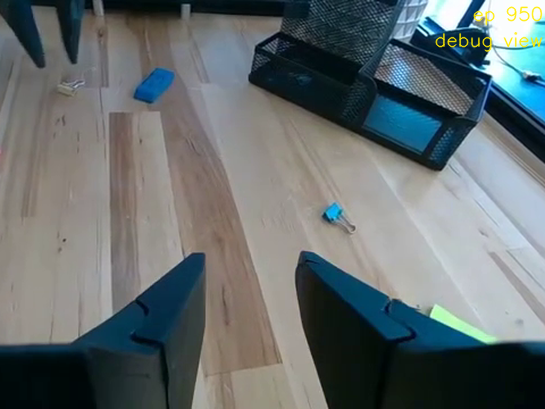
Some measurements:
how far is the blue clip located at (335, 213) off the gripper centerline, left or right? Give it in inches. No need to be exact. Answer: Roughly 3 inches to the right for the blue clip located at (335, 213).
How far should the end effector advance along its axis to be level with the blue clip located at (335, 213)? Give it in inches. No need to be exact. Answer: 6 inches along the approach axis.
